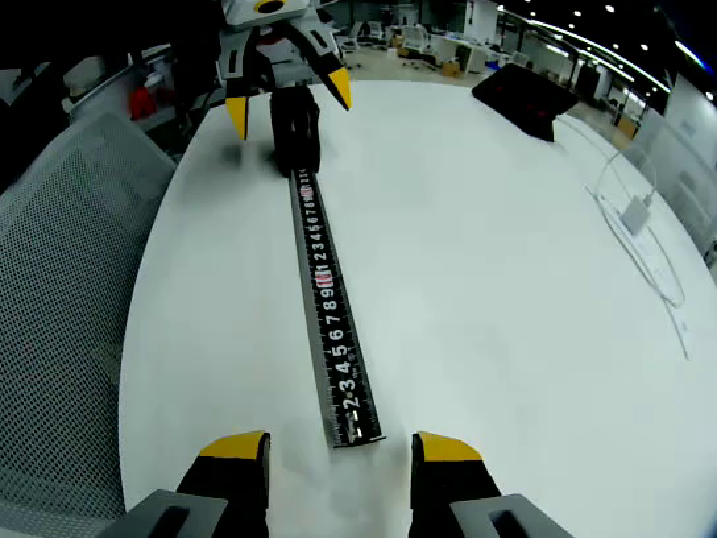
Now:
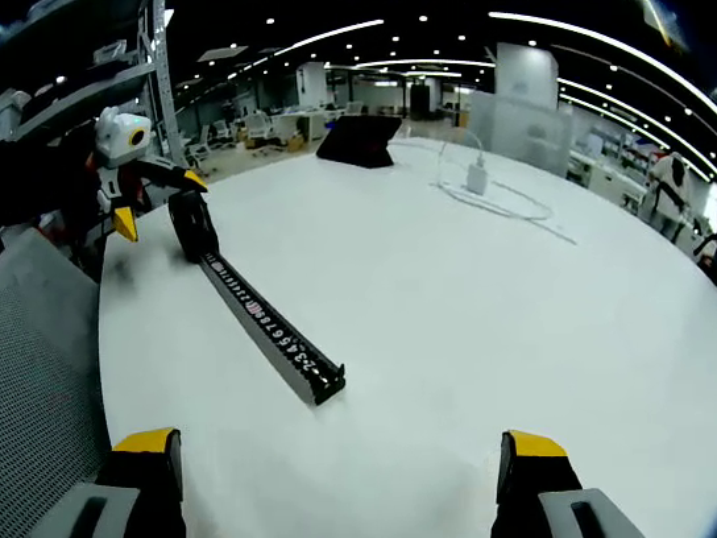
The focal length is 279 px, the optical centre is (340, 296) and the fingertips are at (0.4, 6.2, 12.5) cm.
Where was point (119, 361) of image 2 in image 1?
[160, 275]
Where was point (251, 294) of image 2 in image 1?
[329, 255]
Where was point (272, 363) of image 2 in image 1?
[311, 352]
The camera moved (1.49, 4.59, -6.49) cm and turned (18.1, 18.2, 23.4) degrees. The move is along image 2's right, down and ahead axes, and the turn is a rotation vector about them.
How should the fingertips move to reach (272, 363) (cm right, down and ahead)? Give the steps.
Same point in image 1: (311, 352)
Lens distortion: small
Without the rotation = (311, 352) rotated by (-18.1, -18.2, -23.4) degrees = (258, 490)
Shift in y = 490 - 363 = 127 px
Pixels from centre = 490 - 296 = 194 px
Depth = (focal length × move down - pixels from centre × move ahead) / shift = (279 × 4.59 - 194 × (-6.49)) / 127 = (1280.61 - (-1259.06)) / 127 = 2539.67 / 127 = 20.0 cm
Right of the camera ≈ -5.1 cm
Down from the camera ≈ 5.0 cm
Offset = (right, down, depth) - fingertips = (-5.1, 5.0, 20.0) - (0.4, 6.2, 12.5) = (-5.5, -1.2, 7.5) cm
If I closed now, would that point be between the fingertips? no
